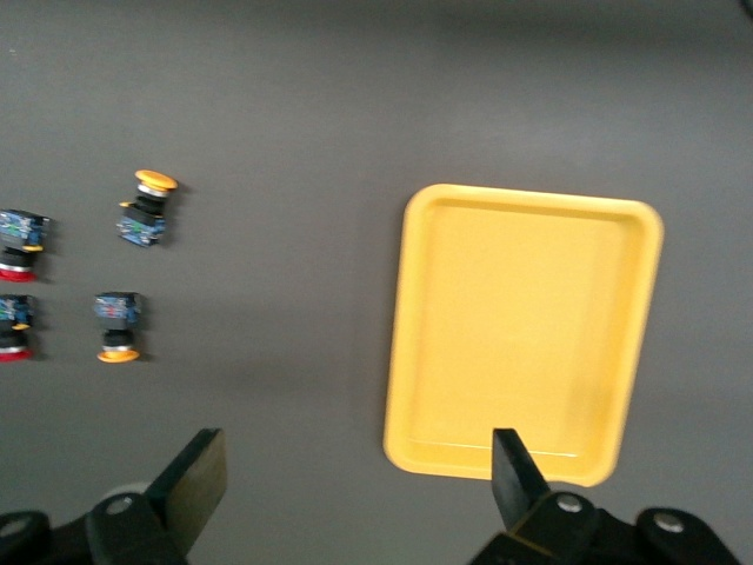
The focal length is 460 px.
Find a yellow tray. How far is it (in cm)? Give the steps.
Pixel: (524, 287)
Opposite edges: (395, 325), (639, 347)
Span in the image = √((639 − 395)² + (347 − 325)²) = 245 px
True span ≈ 26.6 cm
Depth = focal length × true span ÷ span in the image = 460 × 26.6 ÷ 245 = 49.9 cm
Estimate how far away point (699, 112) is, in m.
0.47
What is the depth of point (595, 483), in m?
0.53
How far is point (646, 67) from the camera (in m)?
0.46
